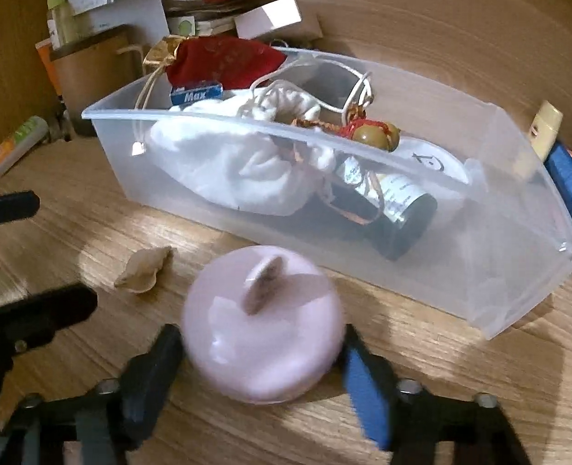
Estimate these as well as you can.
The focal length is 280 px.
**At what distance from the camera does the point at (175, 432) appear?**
The depth is 8.7 centimetres.

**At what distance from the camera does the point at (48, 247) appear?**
The depth is 14.7 centimetres.

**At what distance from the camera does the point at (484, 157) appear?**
The depth is 19.1 centimetres.

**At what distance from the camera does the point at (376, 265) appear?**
The depth is 13.2 centimetres.

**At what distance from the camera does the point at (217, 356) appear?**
The depth is 8.0 centimetres.

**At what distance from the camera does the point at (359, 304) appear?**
The depth is 13.5 centimetres.

